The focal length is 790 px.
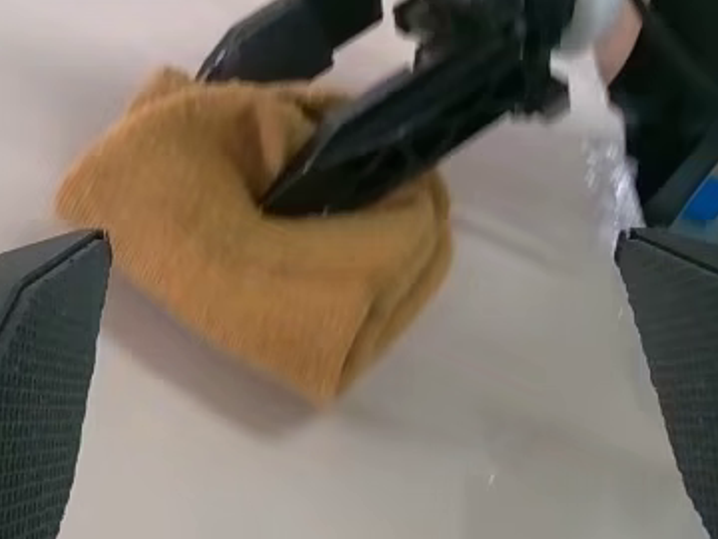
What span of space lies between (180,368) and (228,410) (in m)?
0.014

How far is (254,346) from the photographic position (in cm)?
17.2

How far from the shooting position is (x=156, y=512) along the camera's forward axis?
0.486 ft

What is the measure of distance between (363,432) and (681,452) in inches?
3.74

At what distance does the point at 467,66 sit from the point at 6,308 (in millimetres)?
151

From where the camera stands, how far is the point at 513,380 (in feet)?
0.696

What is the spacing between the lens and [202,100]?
18.4 centimetres

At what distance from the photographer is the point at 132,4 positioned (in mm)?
276

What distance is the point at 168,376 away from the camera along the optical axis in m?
0.169

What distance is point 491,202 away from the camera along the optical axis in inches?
10.80

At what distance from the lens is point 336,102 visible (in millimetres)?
203

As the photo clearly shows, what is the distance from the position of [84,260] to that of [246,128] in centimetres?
10.5

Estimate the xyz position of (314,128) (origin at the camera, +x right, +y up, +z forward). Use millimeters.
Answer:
(-11, 36, 198)

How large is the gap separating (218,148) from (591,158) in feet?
0.630

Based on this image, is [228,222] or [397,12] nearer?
[228,222]

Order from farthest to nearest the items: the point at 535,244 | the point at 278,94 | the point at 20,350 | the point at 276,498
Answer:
1. the point at 535,244
2. the point at 278,94
3. the point at 276,498
4. the point at 20,350

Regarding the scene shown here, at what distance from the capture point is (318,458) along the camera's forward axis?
170 millimetres

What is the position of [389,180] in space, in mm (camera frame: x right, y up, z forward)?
(8, 23, 201)

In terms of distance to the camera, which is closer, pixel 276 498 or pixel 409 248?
pixel 276 498

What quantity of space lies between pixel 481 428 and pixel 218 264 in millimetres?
74

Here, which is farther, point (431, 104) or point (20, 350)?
point (431, 104)

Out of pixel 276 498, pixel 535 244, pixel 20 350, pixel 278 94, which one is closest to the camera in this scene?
pixel 20 350

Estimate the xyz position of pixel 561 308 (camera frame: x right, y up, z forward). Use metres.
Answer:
(0.060, -0.011, 0.245)
